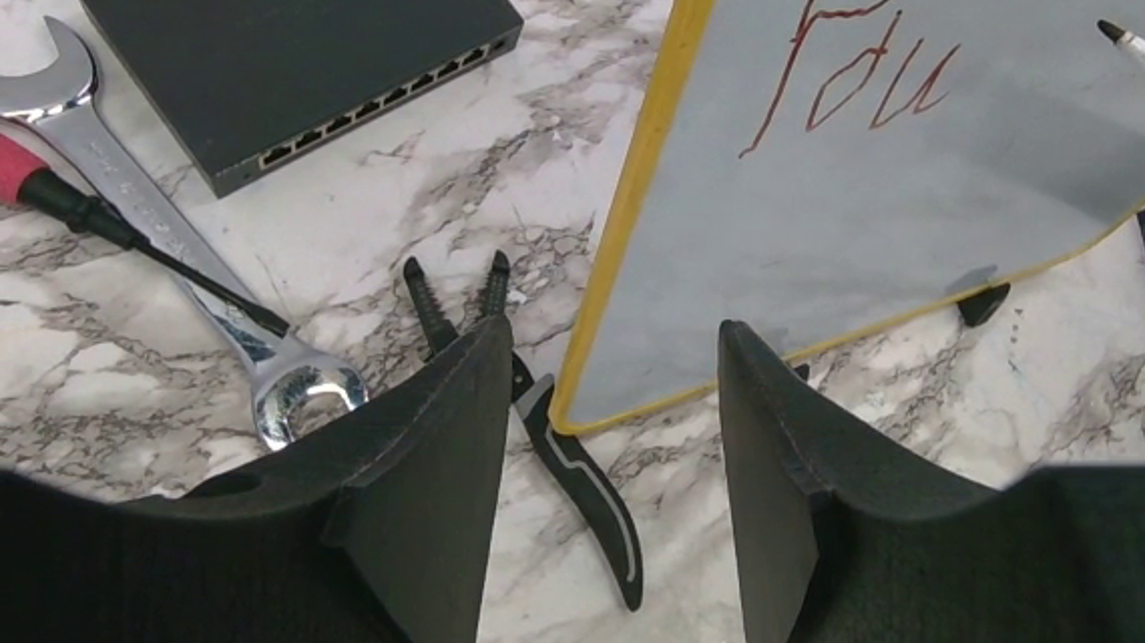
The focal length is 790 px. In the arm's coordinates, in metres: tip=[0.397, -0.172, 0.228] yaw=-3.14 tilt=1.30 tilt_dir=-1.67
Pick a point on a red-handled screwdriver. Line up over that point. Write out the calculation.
Red-handled screwdriver: at (31, 181)
Spot straight below the gripper: (468, 471)
Error right in the picture: about -0.175 m
Error up in the picture: about 0.094 m
Picture right, in the arm's axes = (cos(yaw), sin(yaw)) = (cos(-3.14), sin(-3.14)) = (-1.000, -0.002)
Picture up, in the arm's axes = (-sin(yaw), cos(yaw)) = (0.002, -1.000)
Move = error right * picture right + error up * picture up = -0.175 * (-1.000, -0.002) + 0.094 * (0.002, -1.000) = (0.175, -0.094) m
Goal = tip + move = (0.397, -0.172) + (0.175, -0.094) = (0.572, -0.266) m
Length of the move = sqrt(0.175^2 + (-0.094)^2) = 0.199 m
Already lined up (within 0.02 m)? 0.199 >= 0.02, so no
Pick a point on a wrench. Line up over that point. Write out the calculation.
Wrench: at (169, 230)
Spot straight below the gripper: (468, 471)
Error right in the picture: about -0.128 m
Error up in the picture: about 0.086 m
Picture right, in the arm's axes = (cos(yaw), sin(yaw)) = (cos(-3.14), sin(-3.14)) = (-1.000, -0.002)
Picture up, in the arm's axes = (-sin(yaw), cos(yaw)) = (0.002, -1.000)
Move = error right * picture right + error up * picture up = -0.128 * (-1.000, -0.002) + 0.086 * (0.002, -1.000) = (0.128, -0.086) m
Goal = tip + move = (0.397, -0.172) + (0.128, -0.086) = (0.525, -0.258) m
Length of the move = sqrt(0.128^2 + (-0.086)^2) = 0.154 m
Already lined up (within 0.02 m)? 0.154 >= 0.02, so no
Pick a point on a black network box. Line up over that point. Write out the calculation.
Black network box: at (290, 19)
Spot straight below the gripper: (468, 471)
Error right in the picture: about -0.099 m
Error up in the picture: about 0.183 m
Picture right, in the arm's axes = (cos(yaw), sin(yaw)) = (cos(-3.14), sin(-3.14)) = (-1.000, -0.002)
Picture up, in the arm's axes = (-sin(yaw), cos(yaw)) = (0.002, -1.000)
Move = error right * picture right + error up * picture up = -0.099 * (-1.000, -0.002) + 0.183 * (0.002, -1.000) = (0.099, -0.183) m
Goal = tip + move = (0.397, -0.172) + (0.099, -0.183) = (0.496, -0.355) m
Length of the move = sqrt(0.099^2 + (-0.183)^2) = 0.208 m
Already lined up (within 0.02 m)? 0.208 >= 0.02, so no
